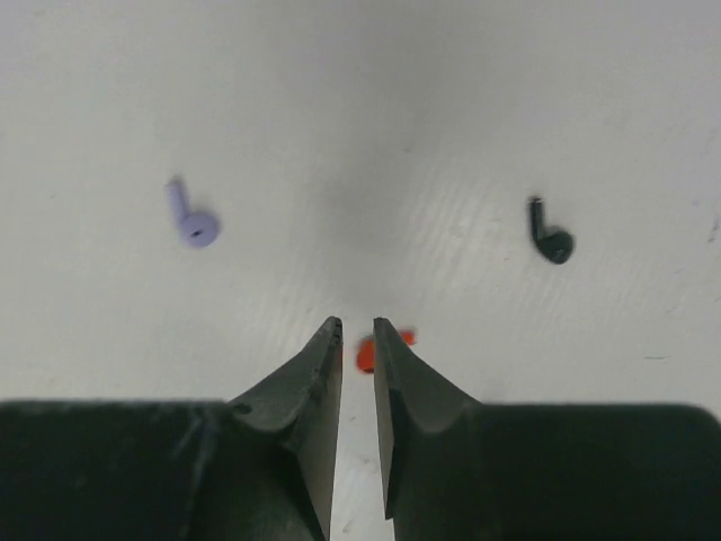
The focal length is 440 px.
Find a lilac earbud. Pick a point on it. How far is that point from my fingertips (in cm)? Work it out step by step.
Where the fingertips would meet: pixel (357, 325), depth: about 14.9 cm
Lilac earbud: pixel (198, 228), depth: about 20.4 cm
Ahead = object depth - fingertip depth = 20.4 - 14.9 = 5.5 cm
Right of the fingertips: about -7.5 cm
Down from the fingertips: about -3.9 cm
Total distance = sqrt(ahead^2 + right^2 + down^2) = sqrt(5.5^2 + (-7.5)^2 + (-3.9)^2) = 10.1 cm
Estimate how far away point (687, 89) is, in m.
0.19
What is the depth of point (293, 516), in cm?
6.3
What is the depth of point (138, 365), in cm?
23.0
